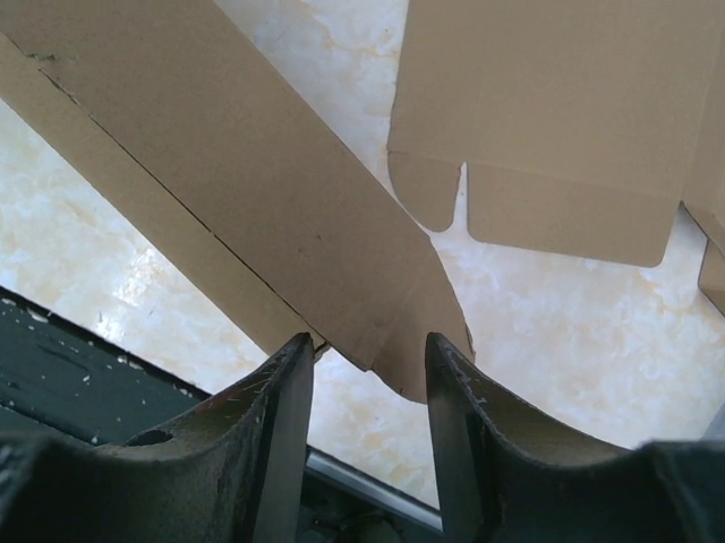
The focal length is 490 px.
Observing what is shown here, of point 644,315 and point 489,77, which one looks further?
point 644,315

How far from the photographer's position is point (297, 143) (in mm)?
151

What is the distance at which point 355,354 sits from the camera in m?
0.14

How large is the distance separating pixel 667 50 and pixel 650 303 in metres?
0.21

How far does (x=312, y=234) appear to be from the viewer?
14.3 cm

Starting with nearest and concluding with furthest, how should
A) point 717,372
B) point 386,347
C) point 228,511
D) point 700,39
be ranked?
point 228,511 → point 386,347 → point 700,39 → point 717,372

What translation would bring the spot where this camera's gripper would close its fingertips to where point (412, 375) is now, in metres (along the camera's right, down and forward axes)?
(0.014, 0.011, 0.006)

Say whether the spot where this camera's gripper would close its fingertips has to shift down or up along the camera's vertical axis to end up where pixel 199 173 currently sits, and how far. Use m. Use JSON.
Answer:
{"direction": "up", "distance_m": 0.047}

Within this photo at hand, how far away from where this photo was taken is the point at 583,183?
1.226 feet

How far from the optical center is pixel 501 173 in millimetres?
365

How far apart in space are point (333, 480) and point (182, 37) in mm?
329

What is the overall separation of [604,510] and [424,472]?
0.38 m

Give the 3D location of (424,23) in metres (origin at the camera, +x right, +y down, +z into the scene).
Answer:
(0.043, -0.174, 0.340)

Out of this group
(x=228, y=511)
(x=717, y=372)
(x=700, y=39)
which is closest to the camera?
(x=228, y=511)

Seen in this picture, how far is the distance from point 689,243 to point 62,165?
484 mm

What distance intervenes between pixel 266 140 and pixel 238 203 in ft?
0.08

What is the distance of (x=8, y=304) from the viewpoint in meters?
0.32

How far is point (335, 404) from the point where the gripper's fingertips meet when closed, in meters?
0.24

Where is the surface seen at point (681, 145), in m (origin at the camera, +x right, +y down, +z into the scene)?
(0.256, -0.101, 0.380)

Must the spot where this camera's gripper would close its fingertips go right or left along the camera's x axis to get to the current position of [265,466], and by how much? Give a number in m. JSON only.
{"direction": "left", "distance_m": 0.018}

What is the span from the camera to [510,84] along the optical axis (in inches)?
14.01

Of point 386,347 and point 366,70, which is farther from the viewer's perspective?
point 366,70

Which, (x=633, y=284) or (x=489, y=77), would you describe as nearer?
(x=489, y=77)

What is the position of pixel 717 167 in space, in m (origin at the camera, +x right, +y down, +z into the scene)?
(0.302, -0.088, 0.401)

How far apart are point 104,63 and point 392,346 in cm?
10.7

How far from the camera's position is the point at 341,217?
0.15 m

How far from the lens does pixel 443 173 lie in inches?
14.11
